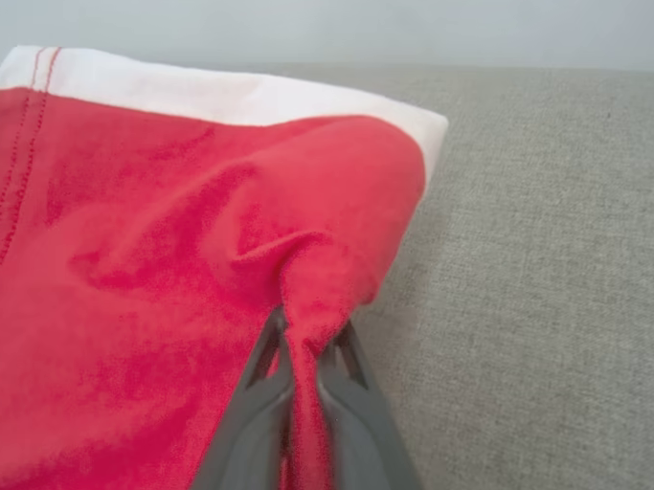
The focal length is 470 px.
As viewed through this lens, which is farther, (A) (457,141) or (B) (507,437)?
(A) (457,141)

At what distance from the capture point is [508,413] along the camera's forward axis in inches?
4.77

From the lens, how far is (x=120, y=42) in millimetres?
530

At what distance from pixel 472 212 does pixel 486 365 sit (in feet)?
0.191

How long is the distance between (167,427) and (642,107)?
0.727ft

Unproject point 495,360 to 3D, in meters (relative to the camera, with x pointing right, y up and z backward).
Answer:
(0.047, -0.032, -0.131)

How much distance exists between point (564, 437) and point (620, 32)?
0.341 metres

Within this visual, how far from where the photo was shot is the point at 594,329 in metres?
0.133

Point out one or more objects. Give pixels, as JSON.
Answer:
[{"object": "garment", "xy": [113, 307]}]

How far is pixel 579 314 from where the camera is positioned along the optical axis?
0.449ft

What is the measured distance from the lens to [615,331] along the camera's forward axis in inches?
5.21

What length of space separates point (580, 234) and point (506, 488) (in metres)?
0.086

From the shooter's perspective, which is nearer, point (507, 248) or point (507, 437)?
point (507, 437)

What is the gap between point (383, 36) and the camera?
1.364ft

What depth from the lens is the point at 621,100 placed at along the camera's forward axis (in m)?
0.208

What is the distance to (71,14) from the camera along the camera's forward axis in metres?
0.527

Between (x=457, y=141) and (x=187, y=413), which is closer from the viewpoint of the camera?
(x=187, y=413)

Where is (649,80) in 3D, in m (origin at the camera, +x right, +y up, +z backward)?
(0.148, 0.075, -0.218)
